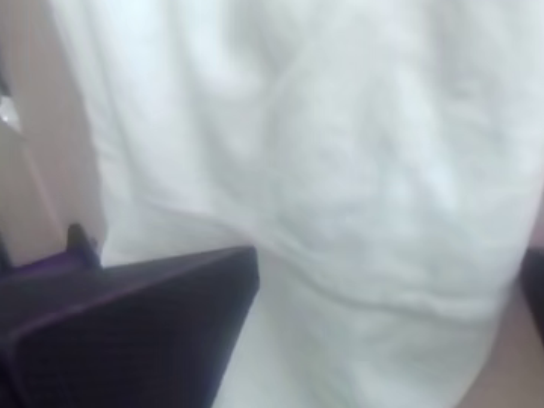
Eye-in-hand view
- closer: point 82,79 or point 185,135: Point 185,135
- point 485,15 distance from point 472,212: 0.039 m
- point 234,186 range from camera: 0.140 m
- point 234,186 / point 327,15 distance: 0.057 m
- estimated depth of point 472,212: 0.097 m
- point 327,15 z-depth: 0.099 m
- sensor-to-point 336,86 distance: 0.103 m
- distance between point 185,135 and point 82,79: 0.075 m
